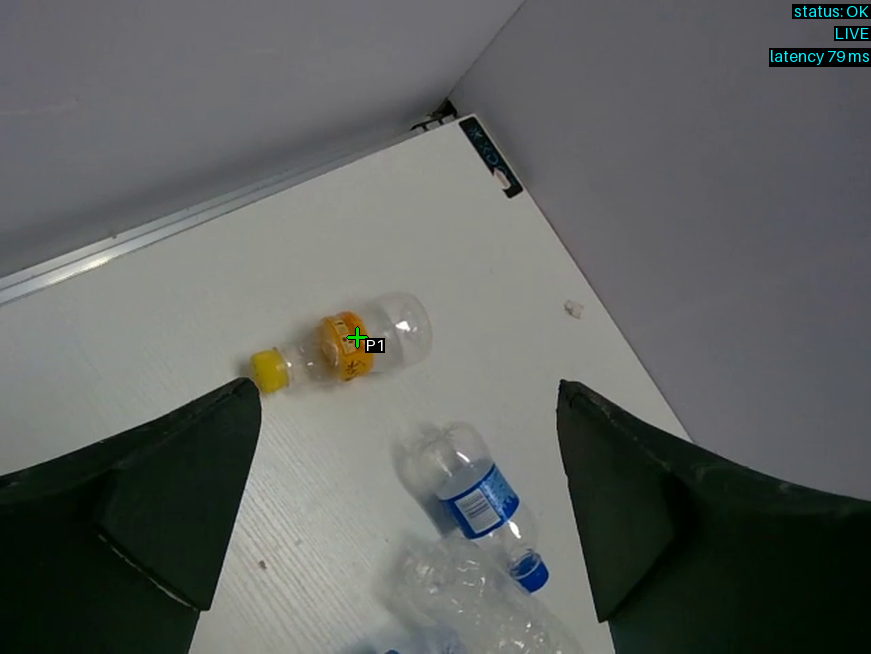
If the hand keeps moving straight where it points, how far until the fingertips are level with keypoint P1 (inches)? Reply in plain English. 7 inches from the fingertips.
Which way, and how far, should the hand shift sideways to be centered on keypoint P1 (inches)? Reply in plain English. That's 2 inches left.
